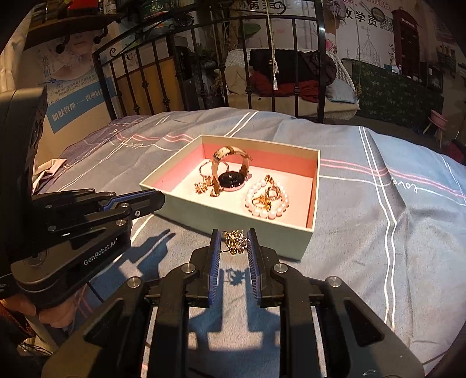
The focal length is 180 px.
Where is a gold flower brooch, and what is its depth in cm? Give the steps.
Pixel: (236, 241)
Endpoints: (232, 230), (239, 254)
Size in pixels = sqrt((239 - 232)**2 + (254 - 230)**2) = 25 px
True size ~ 1.8 cm
Depth = focal length * true size / size in pixels = 180 * 1.8 / 25 = 13.0 cm
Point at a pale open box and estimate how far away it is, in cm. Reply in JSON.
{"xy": [221, 215], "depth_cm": 16.0}
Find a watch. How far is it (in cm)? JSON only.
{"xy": [229, 174], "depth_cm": 26.3}
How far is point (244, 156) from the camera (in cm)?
24.2
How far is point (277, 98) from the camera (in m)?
1.144
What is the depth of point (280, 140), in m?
0.342
